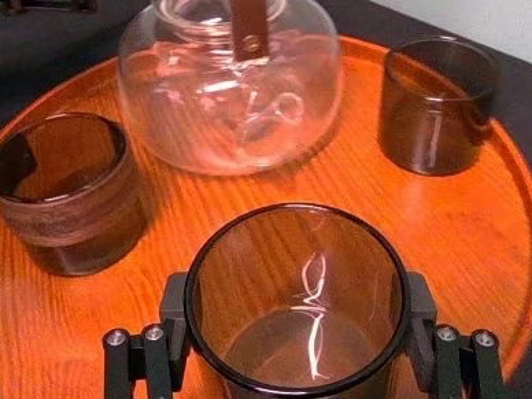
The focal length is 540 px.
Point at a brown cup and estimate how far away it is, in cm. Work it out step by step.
Pixel: (62, 178)
Edge pixels: (37, 124), (107, 265)
Apparent size = sqrt((107 - 37)**2 + (265 - 124)**2) = 157 px
Real size ~ 8.7 cm
Depth = focal length * real size / apparent size = 540 * 8.7 / 157 = 29.9 cm
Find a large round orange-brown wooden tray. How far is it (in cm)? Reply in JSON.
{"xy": [17, 332], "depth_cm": 25.8}
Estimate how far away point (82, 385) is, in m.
0.236
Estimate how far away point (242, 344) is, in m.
0.194
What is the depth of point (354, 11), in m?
0.498
